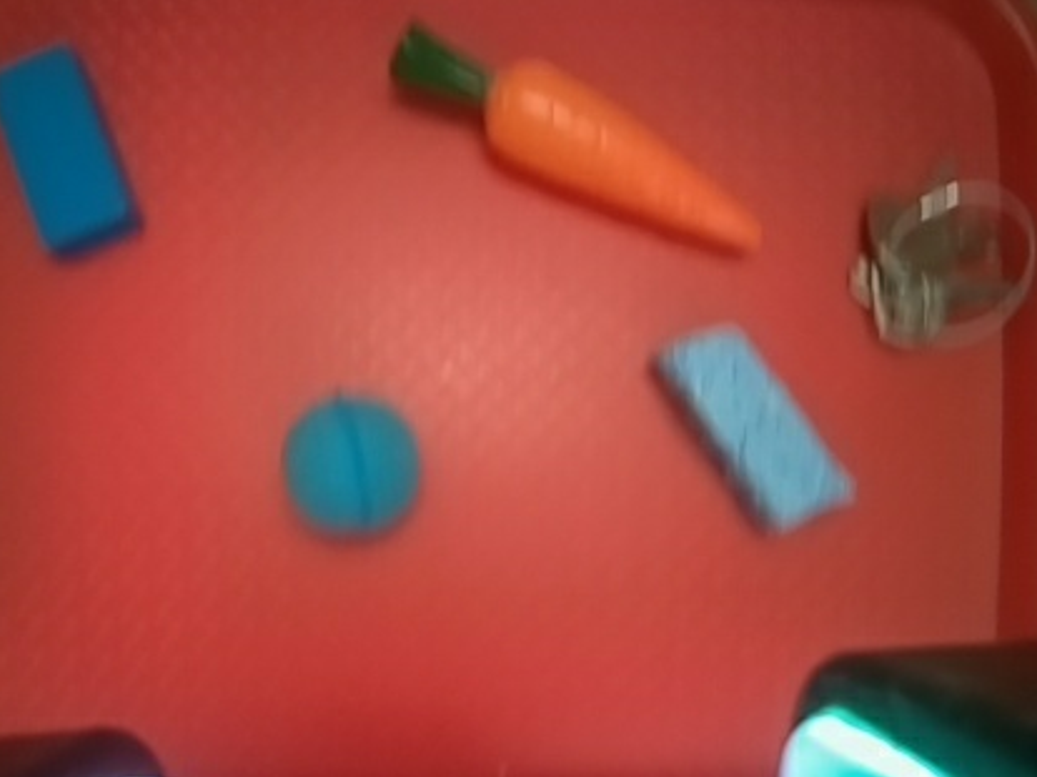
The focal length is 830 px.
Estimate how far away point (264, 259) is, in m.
0.259
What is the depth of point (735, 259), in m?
0.271
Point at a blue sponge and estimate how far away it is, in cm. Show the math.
Location: (747, 414)
Opposite edges: (688, 336), (815, 516)
Apparent size = sqrt((815 - 688)^2 + (516 - 336)^2) = 220 px
Actual size: about 6.8 cm
Distance from the camera = focal length * actual size / apparent size = 830 * 6.8 / 220 = 25.7 cm
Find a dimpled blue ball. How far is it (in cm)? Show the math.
Location: (351, 464)
Opposite edges: (351, 397), (351, 535)
Apparent size = 535 - 397 = 138 px
Actual size: about 3.9 cm
Distance from the camera = focal length * actual size / apparent size = 830 * 3.9 / 138 = 23.5 cm
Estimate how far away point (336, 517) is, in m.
0.236
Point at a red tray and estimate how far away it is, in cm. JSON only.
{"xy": [569, 662], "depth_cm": 26.7}
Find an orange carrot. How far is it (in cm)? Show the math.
Location: (552, 126)
Opposite edges: (399, 43), (758, 239)
Apparent size = sqrt((758 - 399)^2 + (239 - 43)^2) = 409 px
Actual size: about 12.6 cm
Distance from the camera = focal length * actual size / apparent size = 830 * 12.6 / 409 = 25.6 cm
